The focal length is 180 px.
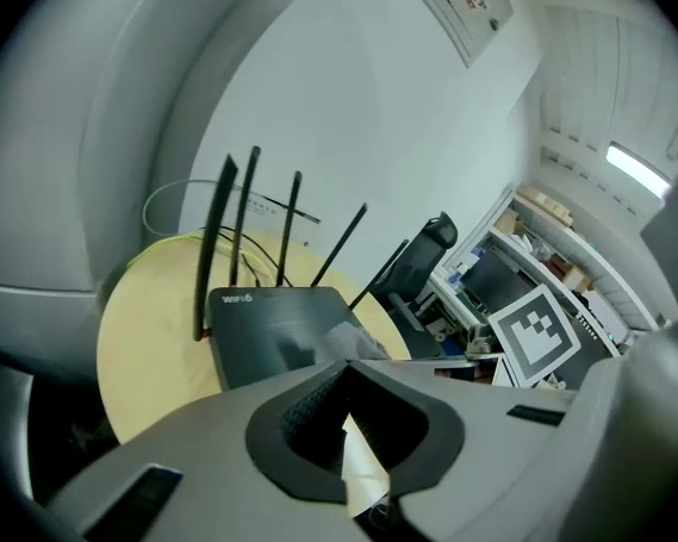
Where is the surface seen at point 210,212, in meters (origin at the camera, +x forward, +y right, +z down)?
(0.126, -0.104, -0.047)

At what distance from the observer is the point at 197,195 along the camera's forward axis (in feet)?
1.301

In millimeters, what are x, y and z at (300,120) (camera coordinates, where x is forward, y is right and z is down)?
(381, -103, -385)

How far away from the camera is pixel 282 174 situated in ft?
1.508

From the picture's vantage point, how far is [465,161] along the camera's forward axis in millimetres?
709

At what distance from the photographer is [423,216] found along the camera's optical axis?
82.8 cm

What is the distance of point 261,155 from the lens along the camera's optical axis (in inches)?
15.92

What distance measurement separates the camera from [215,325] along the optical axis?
7.33 inches

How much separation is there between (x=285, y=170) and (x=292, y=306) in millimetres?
383

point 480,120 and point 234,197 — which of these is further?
point 480,120

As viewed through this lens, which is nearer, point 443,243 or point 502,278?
point 443,243

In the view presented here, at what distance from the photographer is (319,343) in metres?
0.259

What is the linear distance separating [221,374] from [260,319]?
8.6cm

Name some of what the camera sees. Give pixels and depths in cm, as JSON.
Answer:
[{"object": "cloth", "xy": [355, 347], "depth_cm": 19.5}, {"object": "router", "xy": [271, 330], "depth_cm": 22.8}]

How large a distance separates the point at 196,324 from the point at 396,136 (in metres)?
0.706

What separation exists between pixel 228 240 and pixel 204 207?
171 millimetres

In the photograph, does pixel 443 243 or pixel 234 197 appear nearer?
pixel 234 197

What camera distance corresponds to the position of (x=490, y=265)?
1381 millimetres
